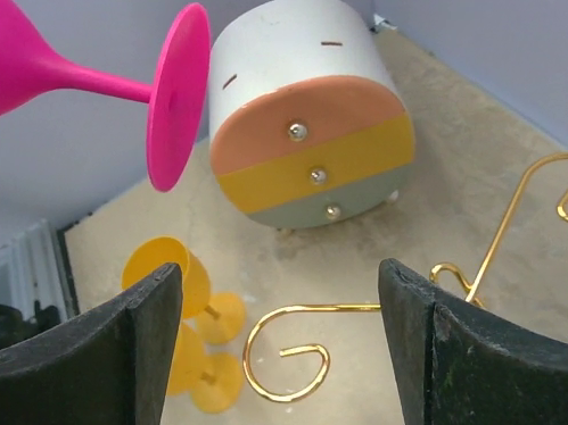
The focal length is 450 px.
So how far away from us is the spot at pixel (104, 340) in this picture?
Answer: ~8.4 cm.
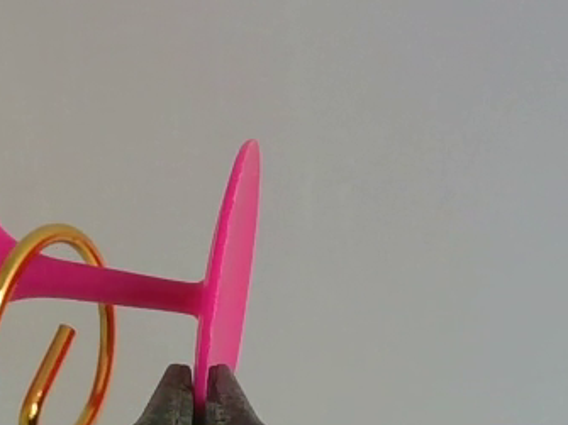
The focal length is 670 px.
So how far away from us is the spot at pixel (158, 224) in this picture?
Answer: ~40.6 cm.
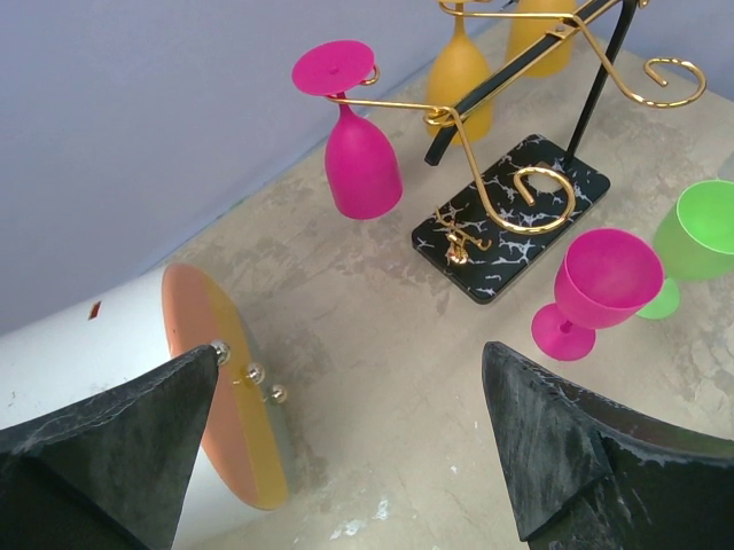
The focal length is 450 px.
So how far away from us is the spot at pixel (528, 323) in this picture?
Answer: ~55.2 cm.
